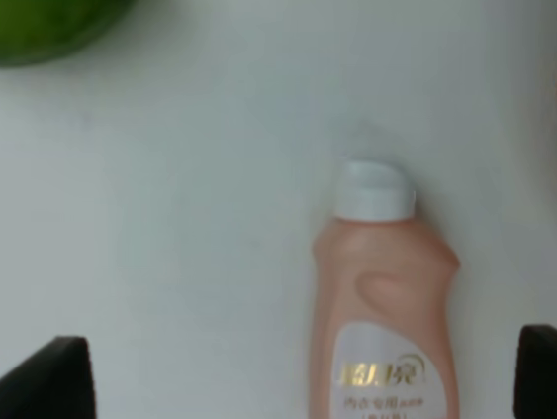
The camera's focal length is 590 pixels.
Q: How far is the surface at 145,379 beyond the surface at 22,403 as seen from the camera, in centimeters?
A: 13.8
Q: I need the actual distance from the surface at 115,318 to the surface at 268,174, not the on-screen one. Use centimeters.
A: 7.9
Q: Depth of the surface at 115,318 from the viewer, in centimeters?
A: 22.6
